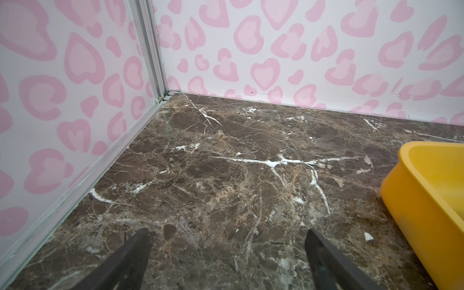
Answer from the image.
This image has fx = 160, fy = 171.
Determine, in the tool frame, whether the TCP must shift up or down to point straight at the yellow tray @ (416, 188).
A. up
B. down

B

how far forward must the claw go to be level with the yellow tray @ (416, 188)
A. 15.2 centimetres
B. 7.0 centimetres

B

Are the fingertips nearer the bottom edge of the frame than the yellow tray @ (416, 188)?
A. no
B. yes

B

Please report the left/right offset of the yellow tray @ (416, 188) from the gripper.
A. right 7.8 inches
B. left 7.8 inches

A

